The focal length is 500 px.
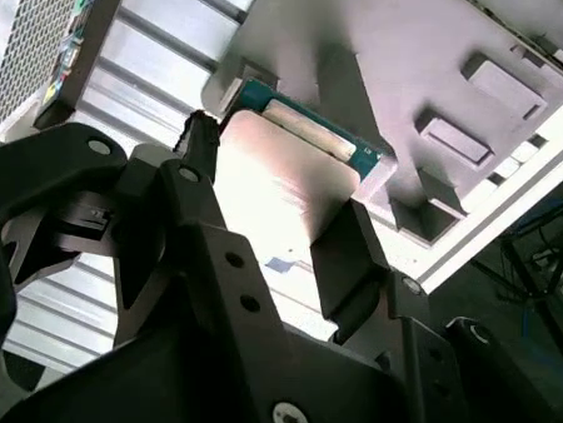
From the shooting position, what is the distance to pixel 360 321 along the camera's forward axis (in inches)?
5.04

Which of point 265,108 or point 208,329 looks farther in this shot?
point 265,108

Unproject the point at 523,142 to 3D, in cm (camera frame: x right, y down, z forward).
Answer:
(17.6, -5.1, 37.7)

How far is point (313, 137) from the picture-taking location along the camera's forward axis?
5.72 inches

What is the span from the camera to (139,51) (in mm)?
343

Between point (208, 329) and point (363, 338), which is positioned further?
point (363, 338)

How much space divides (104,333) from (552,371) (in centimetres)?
178.9

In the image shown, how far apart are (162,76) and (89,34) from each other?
58 millimetres

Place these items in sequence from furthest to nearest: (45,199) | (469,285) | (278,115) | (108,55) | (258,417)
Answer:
(469,285) > (108,55) > (278,115) > (45,199) > (258,417)

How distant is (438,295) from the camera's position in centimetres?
159.5

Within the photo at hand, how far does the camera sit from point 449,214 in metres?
0.379

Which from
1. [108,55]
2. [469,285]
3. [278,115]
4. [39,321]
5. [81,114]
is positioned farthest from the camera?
[469,285]

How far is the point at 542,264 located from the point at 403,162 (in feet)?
4.039

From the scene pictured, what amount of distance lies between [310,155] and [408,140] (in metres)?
0.246

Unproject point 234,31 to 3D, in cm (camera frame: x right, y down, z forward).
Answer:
(-3.2, -12.2, 33.6)

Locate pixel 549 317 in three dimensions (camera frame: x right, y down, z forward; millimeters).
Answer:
(576, 228, 1113)

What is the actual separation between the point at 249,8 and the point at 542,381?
6.416 feet

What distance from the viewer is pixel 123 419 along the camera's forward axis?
6.1 centimetres

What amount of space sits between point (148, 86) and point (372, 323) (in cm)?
29.2

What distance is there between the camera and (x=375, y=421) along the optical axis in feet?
0.268

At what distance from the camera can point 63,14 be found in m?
0.256

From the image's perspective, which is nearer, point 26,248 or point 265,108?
point 26,248

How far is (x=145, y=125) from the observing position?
0.376 metres
